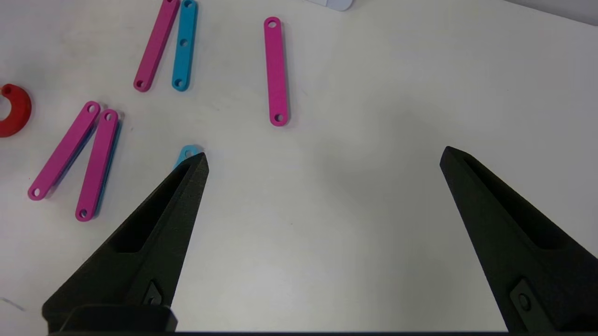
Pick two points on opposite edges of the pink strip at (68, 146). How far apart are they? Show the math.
Actual size ≈ 12.9 cm
Endpoints: (33, 200), (97, 102)
Size in pixels = sqrt((97 - 33)^2 + (200 - 102)^2) = 117 px
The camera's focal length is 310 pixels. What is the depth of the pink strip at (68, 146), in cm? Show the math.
Depth = focal length * actual size / size in pixels = 310 * 12.9 / 117 = 34.2 cm
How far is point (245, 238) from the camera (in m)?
0.325
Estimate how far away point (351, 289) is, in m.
0.309
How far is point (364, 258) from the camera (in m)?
0.313
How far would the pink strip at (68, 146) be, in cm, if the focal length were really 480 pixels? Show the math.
Depth = focal length * actual size / size in pixels = 480 * 12.9 / 117 = 52.9 cm
